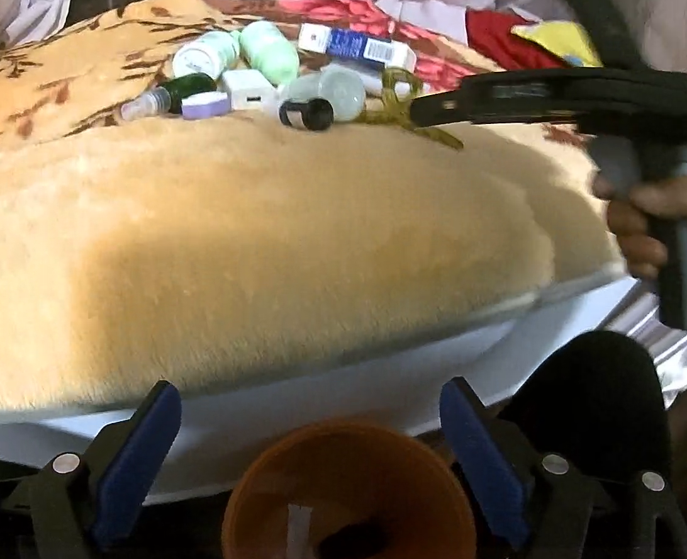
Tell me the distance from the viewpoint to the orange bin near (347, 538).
~47 cm

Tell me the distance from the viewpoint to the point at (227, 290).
~15 cm

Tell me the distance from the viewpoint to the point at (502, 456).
~8 cm

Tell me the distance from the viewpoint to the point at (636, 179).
~15 cm

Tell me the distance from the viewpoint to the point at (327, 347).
~18 cm

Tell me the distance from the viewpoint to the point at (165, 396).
~10 cm

